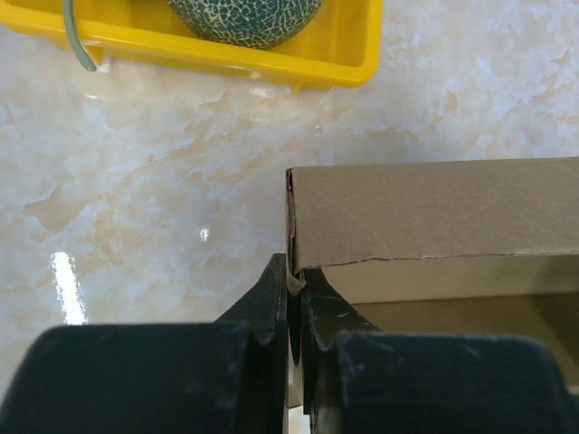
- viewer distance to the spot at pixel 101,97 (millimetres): 271
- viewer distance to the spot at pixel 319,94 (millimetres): 305
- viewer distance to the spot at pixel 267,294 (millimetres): 99
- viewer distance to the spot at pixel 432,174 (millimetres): 125
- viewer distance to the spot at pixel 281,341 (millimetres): 68
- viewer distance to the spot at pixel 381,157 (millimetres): 316
